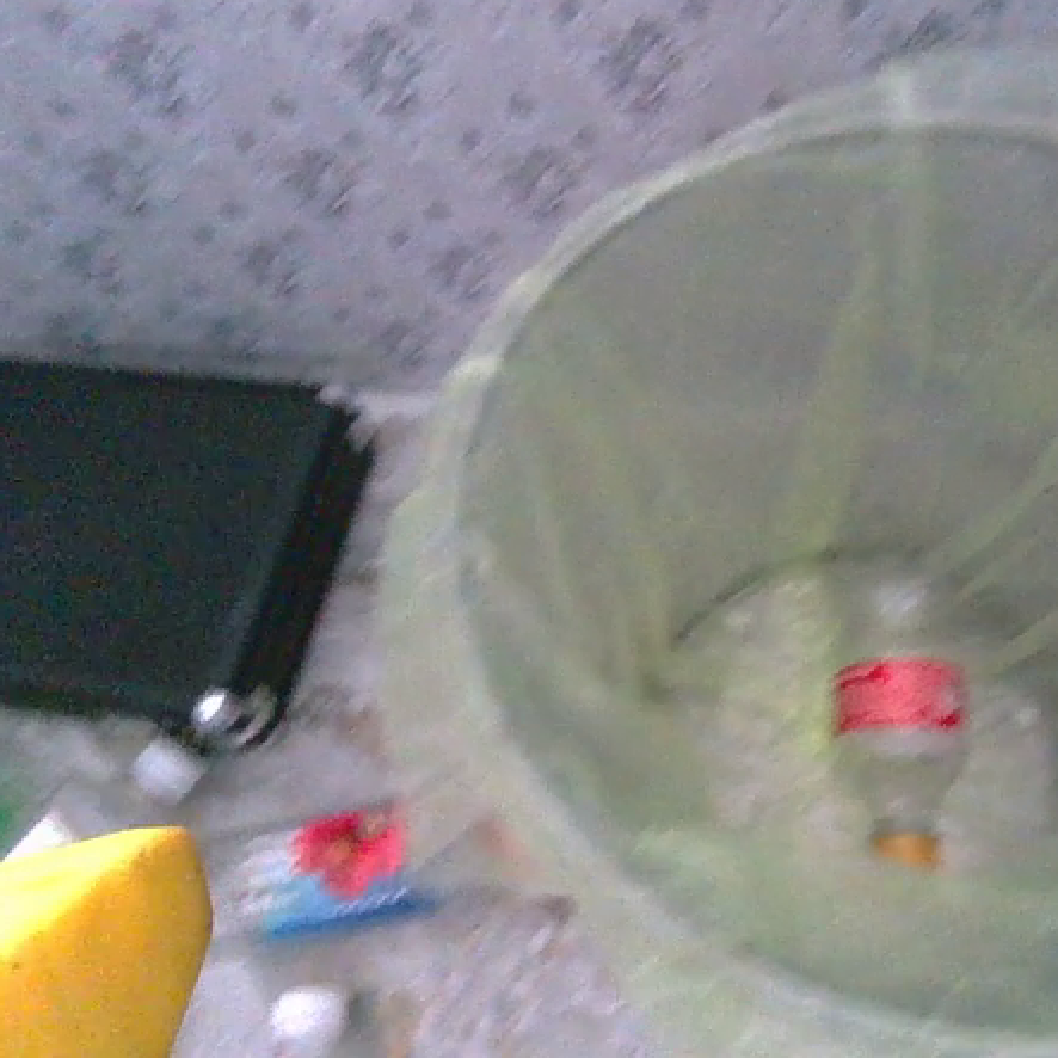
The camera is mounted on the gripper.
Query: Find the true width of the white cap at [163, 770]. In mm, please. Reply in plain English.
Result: Somewhere near 32 millimetres.
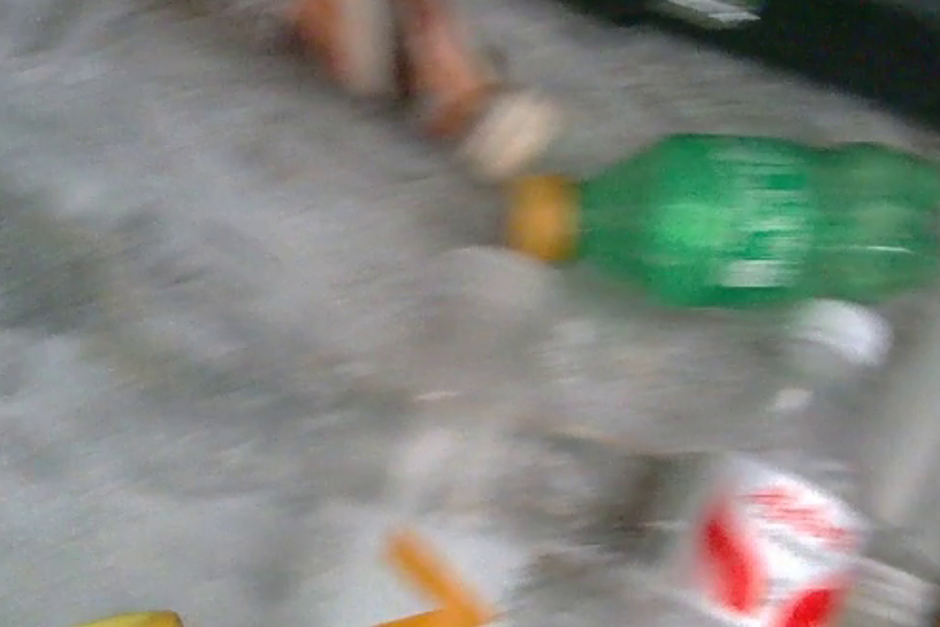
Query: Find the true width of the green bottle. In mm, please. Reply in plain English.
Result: Somewhere near 57 millimetres.
